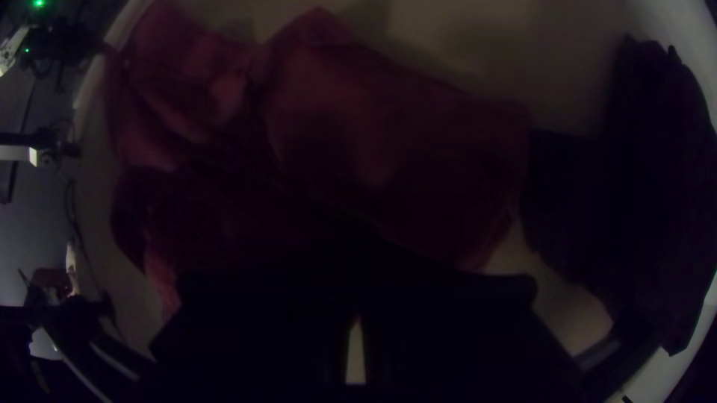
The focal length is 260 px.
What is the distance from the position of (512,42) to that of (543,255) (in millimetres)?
151

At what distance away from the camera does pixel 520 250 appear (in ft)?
0.427

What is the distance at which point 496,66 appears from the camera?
0.490 ft

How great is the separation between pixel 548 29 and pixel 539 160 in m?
0.125

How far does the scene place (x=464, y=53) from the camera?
0.511 ft

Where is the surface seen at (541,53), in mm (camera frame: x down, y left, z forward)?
(-89, -138, 142)

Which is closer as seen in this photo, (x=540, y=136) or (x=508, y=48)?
(x=540, y=136)

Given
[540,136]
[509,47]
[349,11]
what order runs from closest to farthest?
[540,136]
[509,47]
[349,11]

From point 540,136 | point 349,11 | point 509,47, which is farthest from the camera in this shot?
point 349,11

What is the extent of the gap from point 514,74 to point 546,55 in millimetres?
40

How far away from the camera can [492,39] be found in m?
0.152

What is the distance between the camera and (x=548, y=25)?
0.142m

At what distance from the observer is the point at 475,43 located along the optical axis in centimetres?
15.5

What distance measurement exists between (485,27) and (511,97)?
0.197 ft

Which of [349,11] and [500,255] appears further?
[349,11]

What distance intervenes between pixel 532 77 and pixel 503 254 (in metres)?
0.123

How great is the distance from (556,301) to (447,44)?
0.646 ft

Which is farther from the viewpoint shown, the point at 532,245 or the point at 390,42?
the point at 390,42

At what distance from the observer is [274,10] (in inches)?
7.90

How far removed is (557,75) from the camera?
138 millimetres

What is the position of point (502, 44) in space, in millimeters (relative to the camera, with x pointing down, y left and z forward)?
(-93, -105, 150)

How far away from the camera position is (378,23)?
0.174 m

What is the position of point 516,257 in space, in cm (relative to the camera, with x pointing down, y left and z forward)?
(5.3, -9.7, 13.0)
